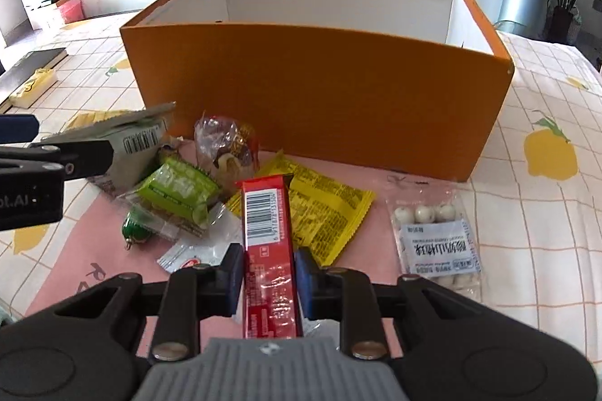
Input: True or false: from the camera, it is false that the red snack bar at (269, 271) is right of the green packet at (176, 188)?
A: true
B: false
Output: B
Input: Once the picture is given a quarter turn to the right, is the green packet at (176, 188) positioned lower or higher than the red snack bar?
A: higher
B: lower
Output: A
